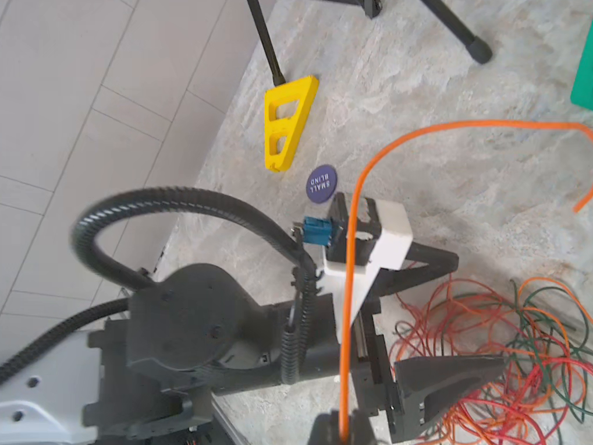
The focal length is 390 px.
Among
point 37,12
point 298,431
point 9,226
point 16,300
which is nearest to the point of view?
point 298,431

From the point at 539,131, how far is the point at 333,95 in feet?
0.90

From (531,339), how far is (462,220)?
0.381ft

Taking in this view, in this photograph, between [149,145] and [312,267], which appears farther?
[149,145]

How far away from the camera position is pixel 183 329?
0.24 m

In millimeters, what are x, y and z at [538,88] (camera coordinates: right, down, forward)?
(234, -120, 348)

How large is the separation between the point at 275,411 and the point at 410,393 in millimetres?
272

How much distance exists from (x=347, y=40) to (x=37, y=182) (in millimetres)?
523

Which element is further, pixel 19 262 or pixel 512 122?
pixel 19 262

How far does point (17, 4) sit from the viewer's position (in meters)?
0.57

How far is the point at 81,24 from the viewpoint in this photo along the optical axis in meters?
0.62

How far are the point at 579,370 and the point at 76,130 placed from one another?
2.387ft

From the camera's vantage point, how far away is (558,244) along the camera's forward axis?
311mm

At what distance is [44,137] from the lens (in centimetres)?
64.6

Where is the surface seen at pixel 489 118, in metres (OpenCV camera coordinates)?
(0.198, -0.098, 0.374)

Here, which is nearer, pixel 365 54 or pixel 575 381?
pixel 575 381

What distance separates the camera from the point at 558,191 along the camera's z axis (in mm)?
318

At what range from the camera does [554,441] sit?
0.29 m

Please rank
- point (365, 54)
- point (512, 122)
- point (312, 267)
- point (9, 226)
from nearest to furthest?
1. point (312, 267)
2. point (512, 122)
3. point (365, 54)
4. point (9, 226)

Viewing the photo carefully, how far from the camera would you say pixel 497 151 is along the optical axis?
36.2cm

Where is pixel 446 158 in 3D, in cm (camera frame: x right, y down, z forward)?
(16.1, -6.3, 39.9)

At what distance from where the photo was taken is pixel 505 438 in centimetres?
30.4

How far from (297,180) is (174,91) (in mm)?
333
